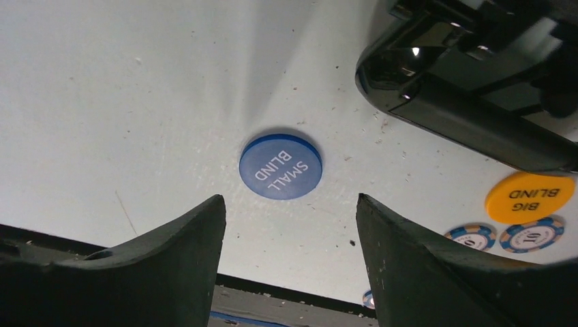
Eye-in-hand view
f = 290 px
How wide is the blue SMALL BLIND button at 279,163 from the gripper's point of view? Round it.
about 5 centimeters

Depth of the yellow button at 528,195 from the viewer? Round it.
about 18 centimeters

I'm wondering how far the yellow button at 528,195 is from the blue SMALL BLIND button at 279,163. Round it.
about 16 centimeters

